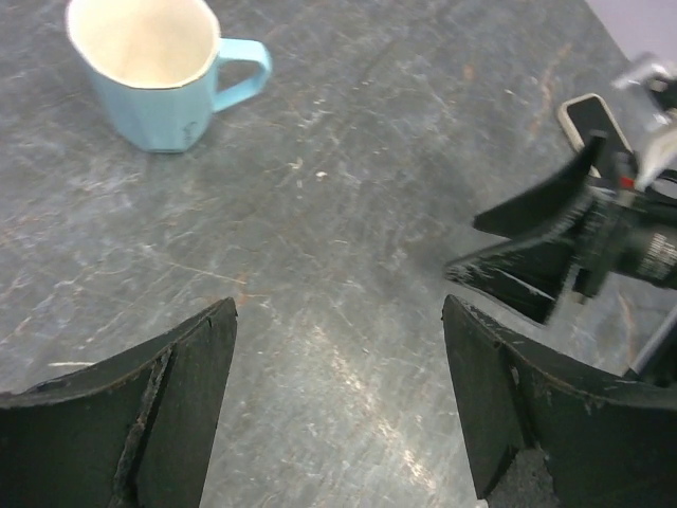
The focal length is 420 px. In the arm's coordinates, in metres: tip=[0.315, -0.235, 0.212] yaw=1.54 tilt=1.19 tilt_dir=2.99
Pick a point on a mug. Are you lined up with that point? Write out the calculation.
Mug: pixel (153, 55)
Where the gripper would land if lowered straight down: (272, 347)
Error right in the picture ~ -0.101 m
Error up in the picture ~ 0.192 m
Picture right, in the arm's axes = (cos(yaw), sin(yaw)) = (cos(1.54), sin(1.54)) = (0.031, 1.000)
Picture up, in the arm's axes = (-sin(yaw), cos(yaw)) = (-1.000, 0.031)
Move = error right * picture right + error up * picture up = -0.101 * (0.031, 1.000) + 0.192 * (-1.000, 0.031) = (-0.195, -0.095) m
Goal = tip + move = (0.315, -0.235) + (-0.195, -0.095) = (0.120, -0.330) m
Length of the move = sqrt((-0.195)**2 + (-0.095)**2) = 0.217 m
Lined up (within 0.02 m)? 0.217 >= 0.02, so no
